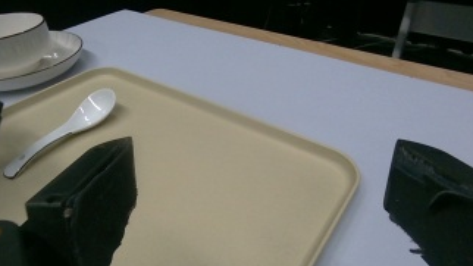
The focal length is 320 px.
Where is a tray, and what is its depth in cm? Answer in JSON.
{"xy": [247, 188], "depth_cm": 27.2}
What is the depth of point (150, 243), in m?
0.234
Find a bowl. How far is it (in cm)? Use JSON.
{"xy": [0, 41], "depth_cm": 38.7}
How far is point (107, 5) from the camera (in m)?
1.134
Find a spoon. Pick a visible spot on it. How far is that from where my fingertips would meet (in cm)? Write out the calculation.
Where the fingertips would meet: pixel (253, 159), depth: about 11.2 cm
Spoon: pixel (93, 109), depth: about 35.3 cm
Forward = object depth - fingertip depth = 35.3 - 11.2 = 24.1 cm
Right of the fingertips: about -15.9 cm
Down from the fingertips: about -4.1 cm
Total distance = sqrt(forward^2 + right^2 + down^2) = sqrt(24.1^2 + (-15.9)^2 + (-4.1)^2) = 29.2 cm
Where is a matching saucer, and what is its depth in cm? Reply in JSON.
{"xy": [59, 60], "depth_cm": 46.8}
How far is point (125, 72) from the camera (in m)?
0.433
